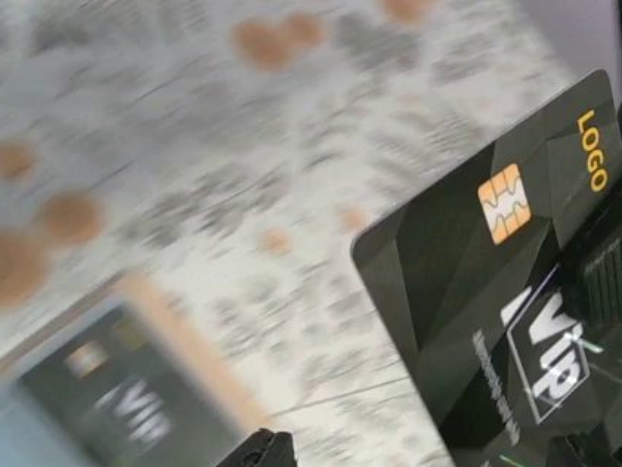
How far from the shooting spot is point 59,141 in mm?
345

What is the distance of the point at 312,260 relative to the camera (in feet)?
1.250

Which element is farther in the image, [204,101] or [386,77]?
[386,77]

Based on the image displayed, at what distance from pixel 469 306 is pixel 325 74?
0.367 meters

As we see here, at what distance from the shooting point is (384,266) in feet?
0.298

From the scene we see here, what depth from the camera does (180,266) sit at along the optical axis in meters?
0.345

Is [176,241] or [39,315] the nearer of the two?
[39,315]

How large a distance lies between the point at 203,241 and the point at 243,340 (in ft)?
0.188

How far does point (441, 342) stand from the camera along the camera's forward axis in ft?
0.327

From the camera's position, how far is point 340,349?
365 millimetres

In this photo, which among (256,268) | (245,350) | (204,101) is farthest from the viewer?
(204,101)

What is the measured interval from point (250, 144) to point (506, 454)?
30.4cm

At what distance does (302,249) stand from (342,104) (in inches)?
4.67

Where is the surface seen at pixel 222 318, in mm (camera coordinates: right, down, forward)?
(-44, 44, 343)

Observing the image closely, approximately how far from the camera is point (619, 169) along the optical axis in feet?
0.353

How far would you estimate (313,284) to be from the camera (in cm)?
37.5

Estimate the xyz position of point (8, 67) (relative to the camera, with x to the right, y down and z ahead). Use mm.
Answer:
(-151, -84, 350)

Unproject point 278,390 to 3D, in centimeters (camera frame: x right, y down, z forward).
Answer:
(-1.6, 8.2, 34.0)

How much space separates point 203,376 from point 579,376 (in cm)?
23.6

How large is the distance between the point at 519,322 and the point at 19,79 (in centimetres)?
31.8

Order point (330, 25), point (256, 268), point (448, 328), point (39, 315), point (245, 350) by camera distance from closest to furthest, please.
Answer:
1. point (448, 328)
2. point (39, 315)
3. point (245, 350)
4. point (256, 268)
5. point (330, 25)

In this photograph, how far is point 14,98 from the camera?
344 millimetres

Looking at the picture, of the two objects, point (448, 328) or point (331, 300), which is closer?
point (448, 328)
